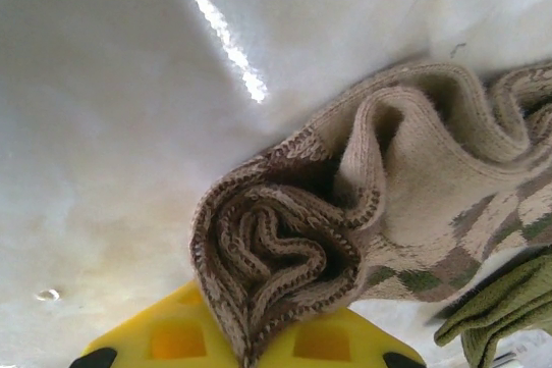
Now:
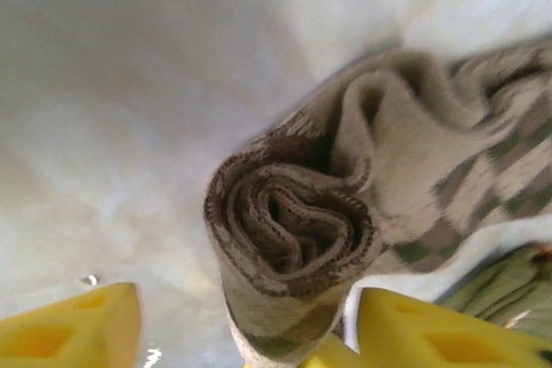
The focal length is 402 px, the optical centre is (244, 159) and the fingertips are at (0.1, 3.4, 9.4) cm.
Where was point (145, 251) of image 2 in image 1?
[113, 260]
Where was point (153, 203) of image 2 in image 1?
[117, 208]
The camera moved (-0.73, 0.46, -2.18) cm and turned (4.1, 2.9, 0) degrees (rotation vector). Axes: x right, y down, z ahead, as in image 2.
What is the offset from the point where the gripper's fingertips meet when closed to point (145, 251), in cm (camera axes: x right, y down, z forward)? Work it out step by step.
Match in image 1: (113, 260)
Lens distortion: small
Without the rotation = (113, 260) rotated by (-4.1, -2.9, 0) degrees = (87, 293)
Shift in x = 87 − 145 = -58 px
Pixels from centre = 87 − 244 = -157 px
Depth = (focal length × move right − pixels from centre × move ahead) / shift = (402 × (-0.73) − (-157) × (-2.18)) / (-58) = (-293.46 − 342.26) / (-58) = -635.72 / (-58) = 11.0 cm
Right of the camera = (x − centre x) × depth / focal length = (145 − 244) × 11.0 / 402 = -2.7 cm
Down from the camera = (y − centre y) × depth / focal length = (251 − 159) × 11.0 / 402 = 2.5 cm
Offset = (right, down, depth) − fingertips = (-2.7, 2.5, 11.0) − (0.1, 3.4, 9.4) = (-2.8, -0.9, 1.6) cm
Between the fingers? no
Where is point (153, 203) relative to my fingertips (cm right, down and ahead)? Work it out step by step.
Match in image 1: (117, 208)
Lens distortion: small
Without the rotation = (117, 208) rotated by (-4.1, -2.9, 0) degrees = (93, 239)
Shift in x = 93 − 153 = -60 px
Pixels from centre = 93 − 244 = -151 px
Depth = (focal length × move right − pixels from centre × move ahead) / shift = (402 × (-0.73) − (-151) × (-2.18)) / (-60) = (-293.46 − 329.18) / (-60) = -622.64 / (-60) = 10.4 cm
Right of the camera = (x − centre x) × depth / focal length = (153 − 244) × 10.4 / 402 = -2.4 cm
Down from the camera = (y − centre y) × depth / focal length = (203 − 159) × 10.4 / 402 = 1.1 cm
Offset = (right, down, depth) − fingertips = (-2.4, 1.1, 10.4) − (0.1, 3.4, 9.4) = (-2.5, -2.3, 1.0) cm
Between the fingers? no
